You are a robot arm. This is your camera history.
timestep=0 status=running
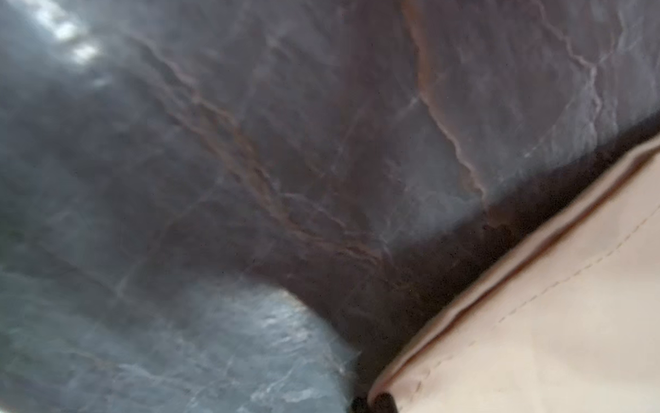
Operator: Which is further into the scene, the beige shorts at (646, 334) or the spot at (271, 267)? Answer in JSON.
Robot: {"value": "beige shorts at (646, 334)"}
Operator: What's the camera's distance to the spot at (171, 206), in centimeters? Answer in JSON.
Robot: {"value_cm": 8.2}
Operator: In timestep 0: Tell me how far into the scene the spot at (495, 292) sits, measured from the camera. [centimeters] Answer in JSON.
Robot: {"value_cm": 10.7}
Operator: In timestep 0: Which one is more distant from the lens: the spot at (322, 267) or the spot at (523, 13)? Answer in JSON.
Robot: {"value": "spot at (322, 267)"}
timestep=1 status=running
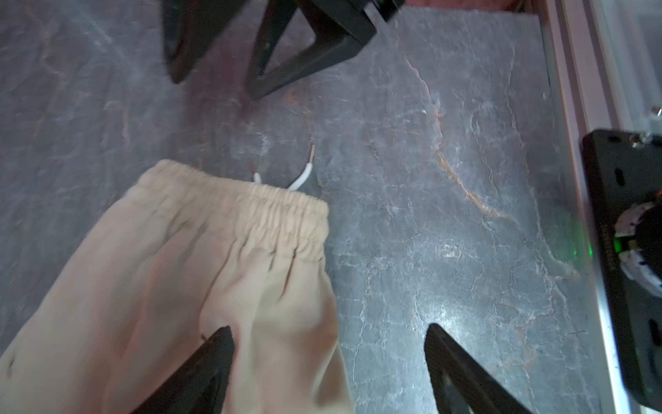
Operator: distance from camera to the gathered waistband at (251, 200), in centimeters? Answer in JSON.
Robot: {"value_cm": 16.9}
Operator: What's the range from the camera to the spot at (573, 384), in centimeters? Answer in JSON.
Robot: {"value_cm": 16.2}
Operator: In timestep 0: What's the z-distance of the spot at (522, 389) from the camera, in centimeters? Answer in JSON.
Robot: {"value_cm": 12.4}
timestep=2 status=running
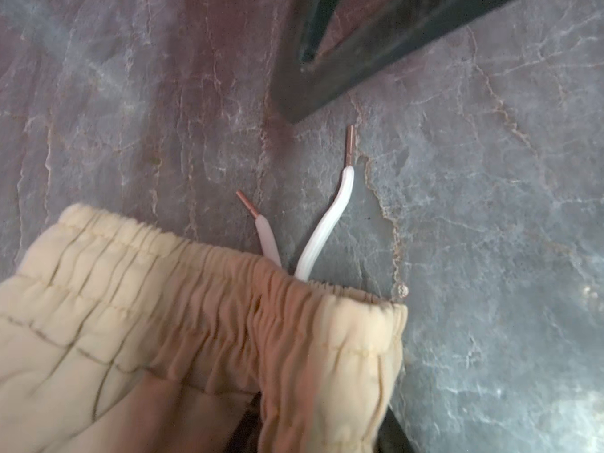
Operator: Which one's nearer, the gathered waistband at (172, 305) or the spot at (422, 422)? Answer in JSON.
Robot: {"value": "spot at (422, 422)"}
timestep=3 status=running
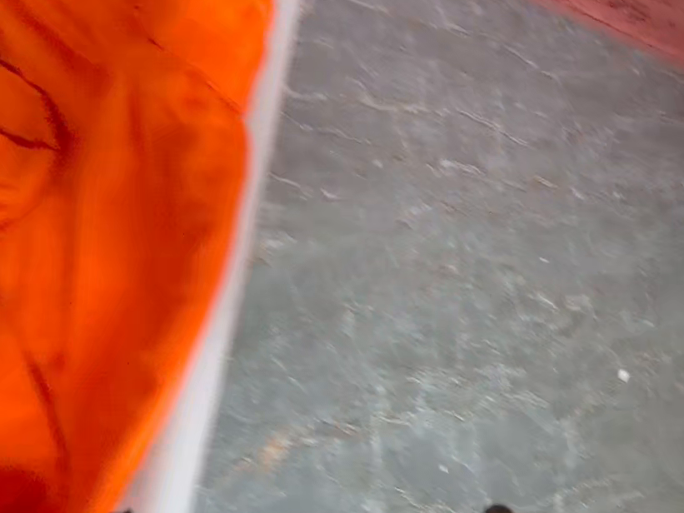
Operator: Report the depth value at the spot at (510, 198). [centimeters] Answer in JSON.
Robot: {"value_cm": 41.6}
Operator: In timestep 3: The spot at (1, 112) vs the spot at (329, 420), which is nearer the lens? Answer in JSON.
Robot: {"value": "spot at (1, 112)"}
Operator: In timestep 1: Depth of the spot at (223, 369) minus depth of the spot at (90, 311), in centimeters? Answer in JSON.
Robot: {"value_cm": -6.2}
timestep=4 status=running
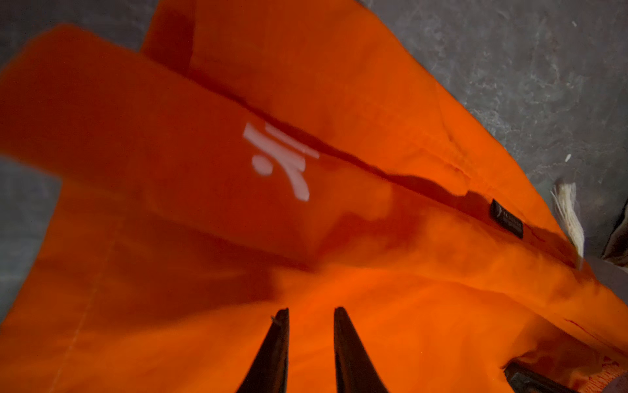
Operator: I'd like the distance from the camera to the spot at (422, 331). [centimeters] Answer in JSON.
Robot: {"value_cm": 15.3}
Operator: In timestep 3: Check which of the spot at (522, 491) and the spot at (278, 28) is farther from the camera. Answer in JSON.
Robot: {"value": "spot at (522, 491)"}
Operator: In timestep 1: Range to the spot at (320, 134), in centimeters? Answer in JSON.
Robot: {"value_cm": 23.0}
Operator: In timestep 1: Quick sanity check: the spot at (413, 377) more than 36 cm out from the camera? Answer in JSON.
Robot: {"value": false}
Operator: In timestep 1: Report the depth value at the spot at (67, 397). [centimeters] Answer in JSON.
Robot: {"value_cm": 13.6}
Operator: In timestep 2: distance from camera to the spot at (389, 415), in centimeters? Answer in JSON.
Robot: {"value_cm": 7.7}
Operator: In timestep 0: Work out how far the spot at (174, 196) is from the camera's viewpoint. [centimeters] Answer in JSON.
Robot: {"value_cm": 8.1}
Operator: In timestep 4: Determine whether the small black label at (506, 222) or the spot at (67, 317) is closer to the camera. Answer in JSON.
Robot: {"value": "spot at (67, 317)"}
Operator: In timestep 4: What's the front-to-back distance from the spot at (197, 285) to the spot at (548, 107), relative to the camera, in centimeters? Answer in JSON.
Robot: {"value_cm": 6.7}
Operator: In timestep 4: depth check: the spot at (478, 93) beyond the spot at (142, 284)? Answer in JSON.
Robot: {"value": true}
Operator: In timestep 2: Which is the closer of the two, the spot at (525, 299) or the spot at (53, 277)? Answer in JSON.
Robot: {"value": "spot at (525, 299)"}
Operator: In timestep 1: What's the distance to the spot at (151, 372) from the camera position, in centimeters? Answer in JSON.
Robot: {"value_cm": 14.0}
